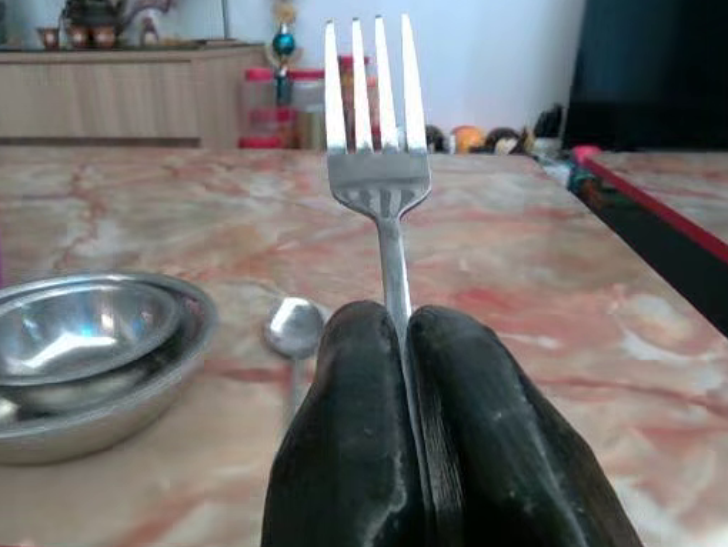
> How far away from the viewer does the fork at 378,174 sit in cm?
13.4 centimeters.
> Given pixel 49,206 and pixel 62,303, return the one farther from the camera.
pixel 49,206
> So is pixel 631,377 further from the camera than 60 centimeters, would you say? Reply YES or NO.
NO
> What's the z-distance of pixel 500,433 from the camera in cm?
About 6.3 centimeters from the camera.
> how far is it the fork at 378,174 to pixel 577,462
In cm, please.
It's about 8.5 centimeters.
